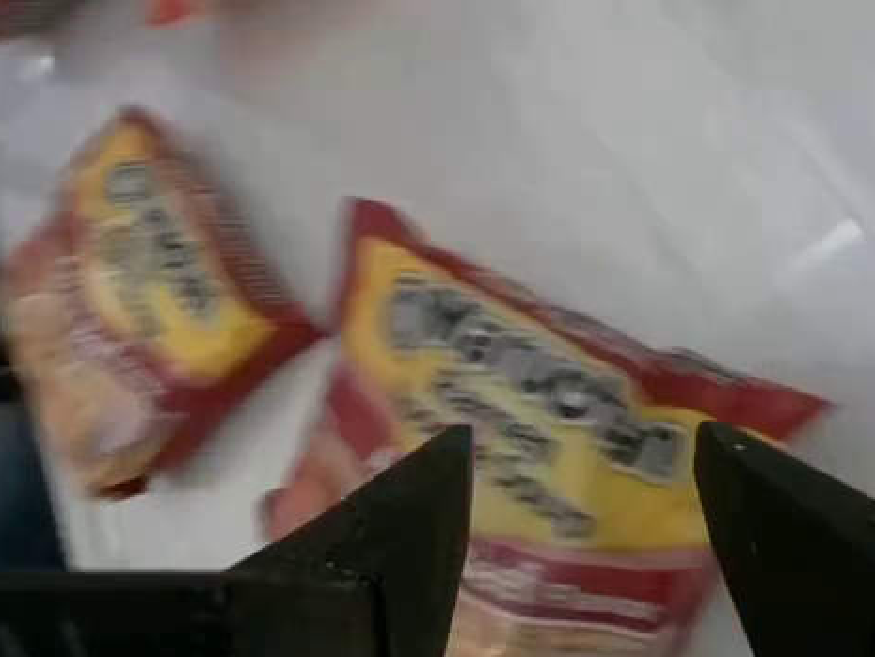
How far forward, along the gripper's axis, is the packet at 151,320 from the tips of the jaws? Reply in plain English. Answer: Along the tool axis, the packet at 151,320 sits beyond the tool tip by 115 millimeters.
Lateral offset direction of the packet at 151,320 relative to the TCP: left or right? Reply in plain English. Answer: In the photo, the packet at 151,320 is found to the left of the gripper.
